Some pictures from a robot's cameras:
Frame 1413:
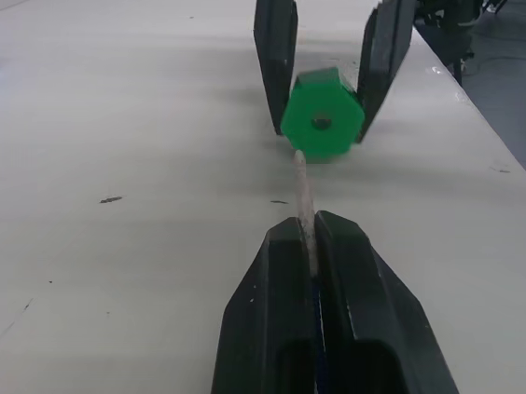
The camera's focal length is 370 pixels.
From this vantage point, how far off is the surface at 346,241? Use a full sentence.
The distance between the lens and the surface at 346,241 is 8 cm.
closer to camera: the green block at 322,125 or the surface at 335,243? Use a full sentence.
Between the green block at 322,125 and the surface at 335,243, the one that comes first in depth is the surface at 335,243.
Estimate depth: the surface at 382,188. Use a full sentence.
The z-distance from the camera to the surface at 382,188 is 14 cm.
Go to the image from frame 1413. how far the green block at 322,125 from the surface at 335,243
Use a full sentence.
distance from the green block at 322,125 to the surface at 335,243 is roughly 7 cm
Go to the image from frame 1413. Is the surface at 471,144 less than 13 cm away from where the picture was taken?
Nope
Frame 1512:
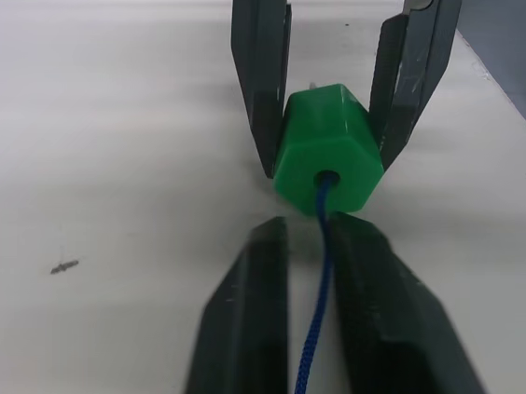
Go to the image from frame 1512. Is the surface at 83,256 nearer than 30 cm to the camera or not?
Yep
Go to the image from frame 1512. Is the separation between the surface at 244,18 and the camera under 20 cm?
Yep
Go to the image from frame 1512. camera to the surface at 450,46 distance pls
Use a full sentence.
Looking through the camera, the surface at 450,46 is about 9 cm away.
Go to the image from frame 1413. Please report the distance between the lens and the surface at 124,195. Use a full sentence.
The surface at 124,195 lies at roughly 14 cm from the camera.
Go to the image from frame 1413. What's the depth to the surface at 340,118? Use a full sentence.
Looking through the camera, the surface at 340,118 is about 13 cm away.
